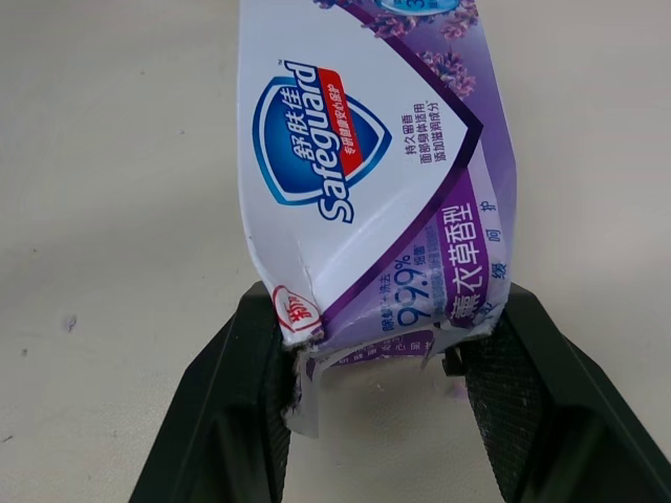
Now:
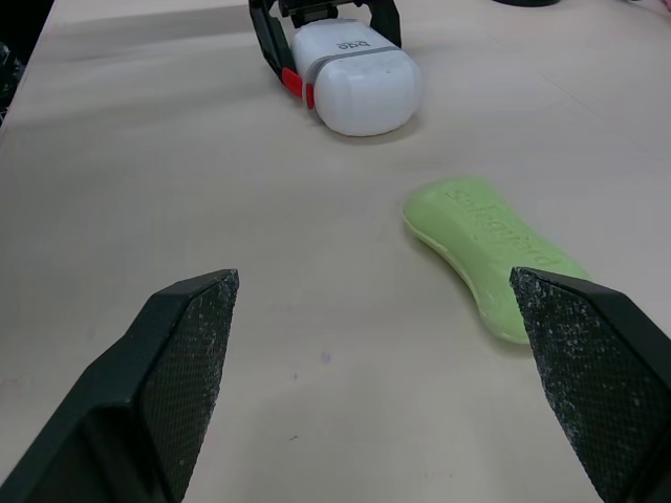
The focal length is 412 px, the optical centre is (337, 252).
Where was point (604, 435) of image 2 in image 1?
on the gripper
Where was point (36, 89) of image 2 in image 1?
out of view
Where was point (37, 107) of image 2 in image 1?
out of view
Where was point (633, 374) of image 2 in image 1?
on the gripper
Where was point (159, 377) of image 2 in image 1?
on the gripper
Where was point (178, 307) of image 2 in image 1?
on the gripper
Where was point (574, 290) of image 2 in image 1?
on the gripper
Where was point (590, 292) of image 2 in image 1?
on the gripper
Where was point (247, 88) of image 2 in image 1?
out of view
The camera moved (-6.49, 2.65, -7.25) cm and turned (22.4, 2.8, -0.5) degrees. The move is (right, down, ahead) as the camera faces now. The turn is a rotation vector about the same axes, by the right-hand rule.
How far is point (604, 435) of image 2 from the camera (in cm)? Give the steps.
Match in image 1: it moves with the camera, so can't triangulate
Depth by eye ≈ 6.9 cm
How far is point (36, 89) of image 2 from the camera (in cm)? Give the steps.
Match in image 1: out of view, so can't triangulate
Depth by eye ≈ 29.4 cm
